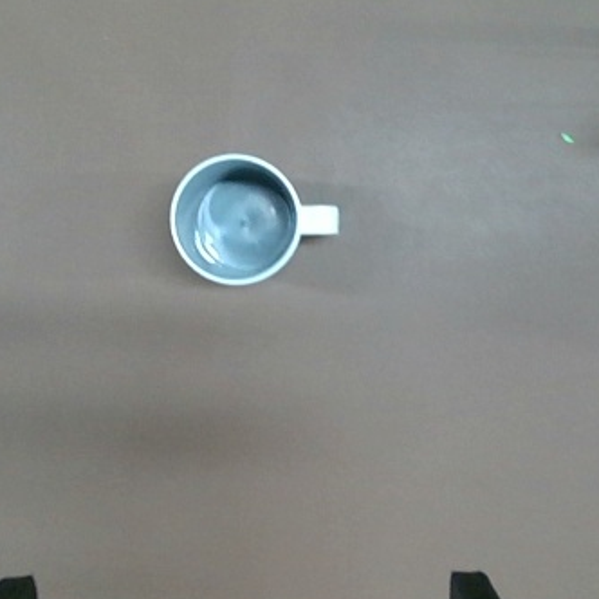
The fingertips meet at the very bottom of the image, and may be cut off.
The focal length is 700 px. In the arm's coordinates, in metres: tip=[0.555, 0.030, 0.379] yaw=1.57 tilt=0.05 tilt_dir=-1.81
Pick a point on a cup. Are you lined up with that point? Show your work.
Cup: pixel (240, 221)
Spot straight below the gripper: (295, 358)
Gap right in the image ≈ -0.040 m
Gap up in the image ≈ 0.105 m
Image right, in the arm's axes = (cos(yaw), sin(yaw)) = (cos(1.57), sin(1.57)) = (0.001, 1.000)
Image up, in the arm's axes = (-sin(yaw), cos(yaw)) = (-1.000, 0.001)
Move = gap right * image right + gap up * image up = -0.040 * (0.001, 1.000) + 0.105 * (-1.000, 0.001) = (-0.105, -0.040) m
Target = tip + move = (0.555, 0.030) + (-0.105, -0.040) = (0.450, -0.010) m
Length of the move = sqrt((-0.105)^2 + (-0.040)^2) = 0.112 m
Lined up (within 0.02 m)? 0.112 >= 0.02, so no
